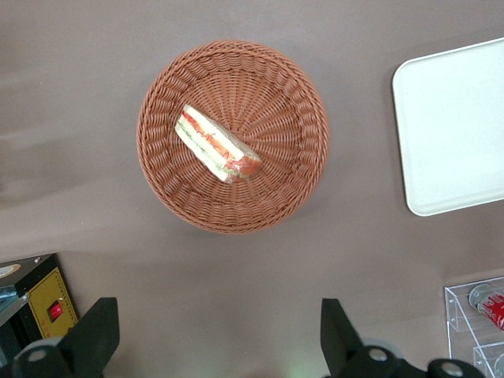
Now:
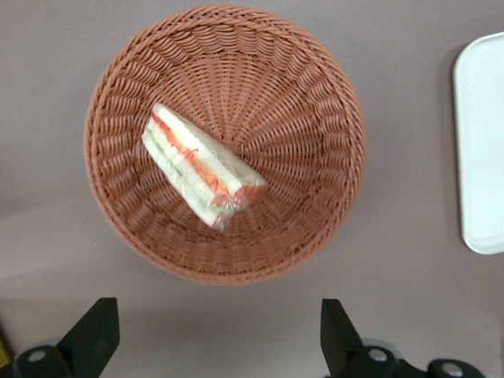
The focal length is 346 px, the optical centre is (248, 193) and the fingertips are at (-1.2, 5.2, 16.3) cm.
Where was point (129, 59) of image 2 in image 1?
[170, 74]
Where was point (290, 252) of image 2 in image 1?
[278, 210]
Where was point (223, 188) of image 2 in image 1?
[232, 156]
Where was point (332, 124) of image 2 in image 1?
[307, 119]
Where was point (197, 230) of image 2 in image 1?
[211, 197]
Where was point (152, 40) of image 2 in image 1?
[185, 62]
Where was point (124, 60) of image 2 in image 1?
[166, 75]
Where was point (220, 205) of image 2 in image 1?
[230, 167]
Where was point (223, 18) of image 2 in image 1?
[232, 48]
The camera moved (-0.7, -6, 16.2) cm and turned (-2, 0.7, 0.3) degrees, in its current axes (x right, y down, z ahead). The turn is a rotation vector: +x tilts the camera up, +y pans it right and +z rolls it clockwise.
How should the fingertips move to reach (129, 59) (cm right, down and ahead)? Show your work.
Match in image 1: (170, 74)
Lens distortion: small
Without the rotation = (170, 74) rotated by (2, -0.7, -0.3) degrees = (164, 60)
Shift in x = 164 - 129 = 35 px
Pixels from centre = 164 - 248 = -84 px
Depth = (focal length * move right - pixels from centre * move ahead) / shift = (346 * (-0.7) - (-84) * 16.2) / 35 = (-242.2 - (-1360.8)) / 35 = 1118.6 / 35 = 32.0 cm
Right of the camera = (x - centre x) * depth / focal length = (129 - 248) * 32.0 / 346 = -11.0 cm
Down from the camera = (y - centre y) * depth / focal length = (59 - 193) * 32.0 / 346 = -12.4 cm
Offset = (right, down, depth) - fingertips = (-11.0, -12.4, 32.0) - (-1.2, 5.2, 16.3) = (-9.8, -17.6, 15.7) cm
Between the fingers? no
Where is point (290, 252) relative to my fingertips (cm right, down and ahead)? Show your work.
Match in image 1: (278, 210)
Lens distortion: small
Without the rotation = (278, 210) rotated by (2, -0.7, -0.3) degrees = (274, 198)
Shift in y = 198 - 252 = -54 px
Pixels from centre = 198 - 193 = 5 px
Depth = (focal length * move down - pixels from centre * move ahead) / shift = (346 * (-6) - 5 * 16.2) / (-54) = (-2076 - 81) / (-54) = -2157 / (-54) = 39.9 cm
Right of the camera = (x - centre x) * depth / focal length = (290 - 248) * 39.9 / 346 = 4.8 cm
Down from the camera = (y - centre y) * depth / focal length = (252 - 193) * 39.9 / 346 = 6.8 cm
Offset = (right, down, depth) - fingertips = (4.8, 6.8, 39.9) - (-1.2, 5.2, 16.3) = (6.0, 1.6, 23.6) cm
Between the fingers? no
